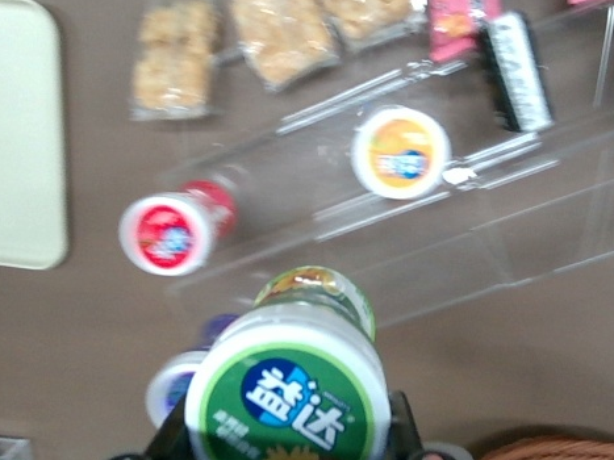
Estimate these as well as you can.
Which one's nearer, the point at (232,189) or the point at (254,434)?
point at (254,434)
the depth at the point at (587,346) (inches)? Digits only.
19.2
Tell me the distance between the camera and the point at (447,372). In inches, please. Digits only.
20.3
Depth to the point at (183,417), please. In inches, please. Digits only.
5.2
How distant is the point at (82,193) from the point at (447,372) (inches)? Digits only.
16.5
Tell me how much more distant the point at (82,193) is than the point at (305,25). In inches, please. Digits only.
4.5
